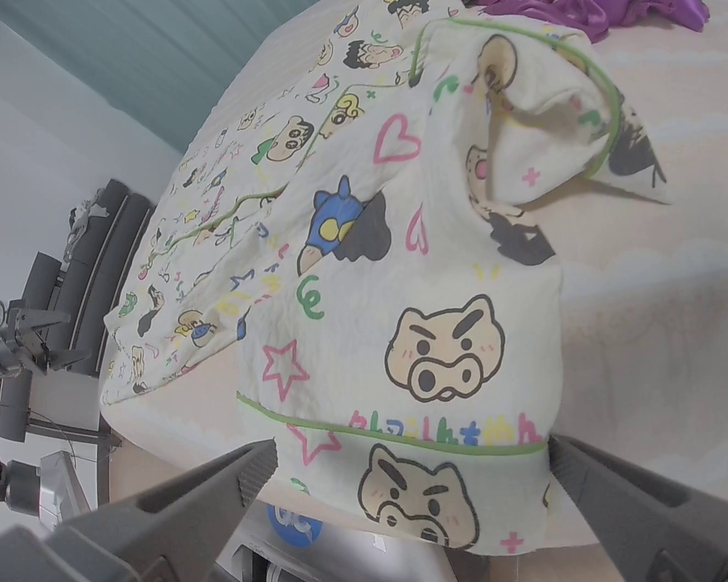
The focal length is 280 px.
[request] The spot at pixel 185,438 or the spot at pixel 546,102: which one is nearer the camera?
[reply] spot at pixel 546,102
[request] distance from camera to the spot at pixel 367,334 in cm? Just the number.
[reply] 11.9
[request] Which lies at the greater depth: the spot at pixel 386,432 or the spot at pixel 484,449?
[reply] spot at pixel 386,432
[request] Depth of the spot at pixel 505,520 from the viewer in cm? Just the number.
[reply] 7.3
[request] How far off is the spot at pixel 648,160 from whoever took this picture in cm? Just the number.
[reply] 7.1
